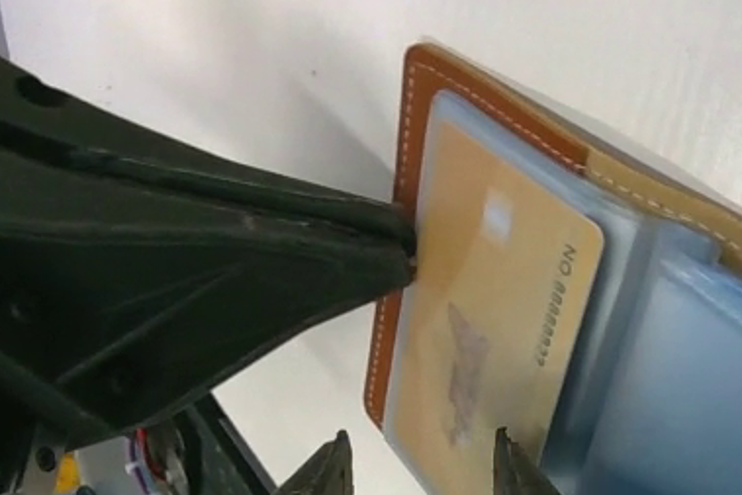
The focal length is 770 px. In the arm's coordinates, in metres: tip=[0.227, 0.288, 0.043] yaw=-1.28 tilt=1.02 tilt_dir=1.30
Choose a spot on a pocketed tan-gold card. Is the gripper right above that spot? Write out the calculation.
Pocketed tan-gold card: at (494, 304)
Where the gripper would land: (502, 428)
Gap right in the image ~ -0.004 m
Gap up in the image ~ 0.026 m
Image right, in the arm's axes = (cos(yaw), sin(yaw)) = (cos(-1.28), sin(-1.28)) = (0.287, -0.958)
Image up, in the arm's axes = (-sin(yaw), cos(yaw)) = (0.958, 0.287)
Move = gap right * image right + gap up * image up = -0.004 * (0.287, -0.958) + 0.026 * (0.958, 0.287) = (0.024, 0.011) m
Target = tip + move = (0.227, 0.288) + (0.024, 0.011) = (0.251, 0.299) m
Distance to move = sqrt(0.024**2 + 0.011**2) = 0.026 m
Lined up (within 0.02 m)? 0.026 >= 0.02, so no
